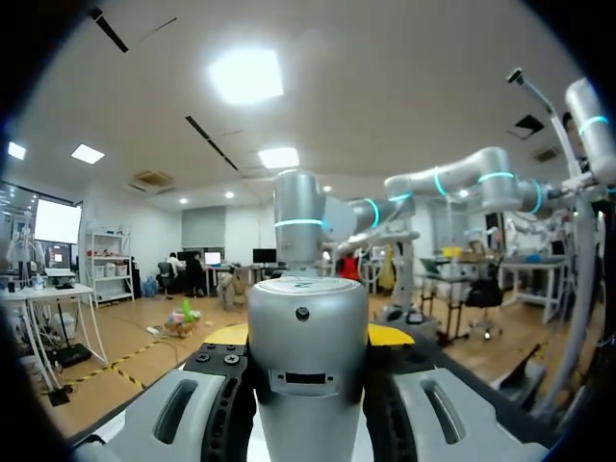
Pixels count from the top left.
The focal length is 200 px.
The camera is separated from point (333, 113) by two hundred seven centimetres.
Seen from the camera, point (249, 118) lies at a depth of two hundred seven centimetres.
Between point (143, 180) and point (145, 255), the object deeper in the scene is point (145, 255).
The depth of point (416, 237) is one hundred ninety-one centimetres.
From where the picture was taken, point (177, 117) is about one hundred sixty-nine centimetres away.
